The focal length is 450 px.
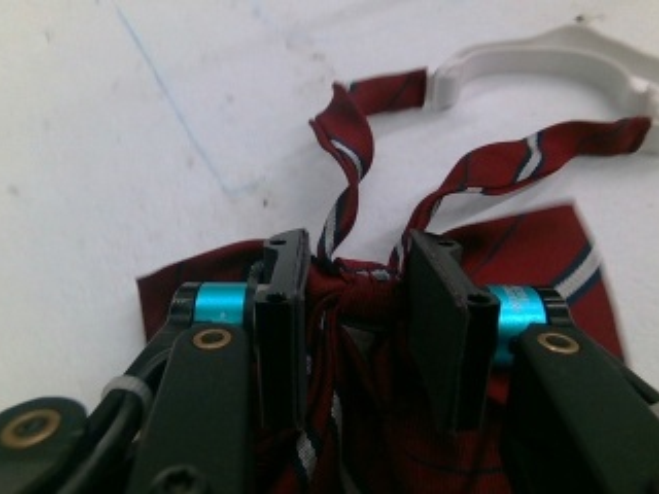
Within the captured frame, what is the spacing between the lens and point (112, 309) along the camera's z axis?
123 millimetres

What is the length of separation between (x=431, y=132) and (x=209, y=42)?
104 mm

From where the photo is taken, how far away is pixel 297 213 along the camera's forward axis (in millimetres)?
141

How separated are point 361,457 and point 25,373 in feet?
0.293

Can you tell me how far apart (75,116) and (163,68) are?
0.039 m

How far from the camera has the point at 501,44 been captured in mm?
171

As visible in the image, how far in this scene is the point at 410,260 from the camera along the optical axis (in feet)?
0.332

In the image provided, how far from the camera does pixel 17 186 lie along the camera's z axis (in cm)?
14.7

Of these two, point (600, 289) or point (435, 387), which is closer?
point (435, 387)

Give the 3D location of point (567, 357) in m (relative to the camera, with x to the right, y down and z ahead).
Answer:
(0.035, 0.016, 0.067)

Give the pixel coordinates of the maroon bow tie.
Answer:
[538,256]

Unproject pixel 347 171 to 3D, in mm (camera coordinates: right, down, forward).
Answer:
(5, -22, 128)

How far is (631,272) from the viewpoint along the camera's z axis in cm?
12.9

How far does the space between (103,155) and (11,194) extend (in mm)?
32

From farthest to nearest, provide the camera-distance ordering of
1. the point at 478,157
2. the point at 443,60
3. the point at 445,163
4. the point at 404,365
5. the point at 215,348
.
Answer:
the point at 443,60, the point at 445,163, the point at 478,157, the point at 404,365, the point at 215,348

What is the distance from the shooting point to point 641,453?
0.162ft

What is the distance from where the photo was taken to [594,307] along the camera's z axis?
4.27 inches

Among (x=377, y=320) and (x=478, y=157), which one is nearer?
(x=377, y=320)
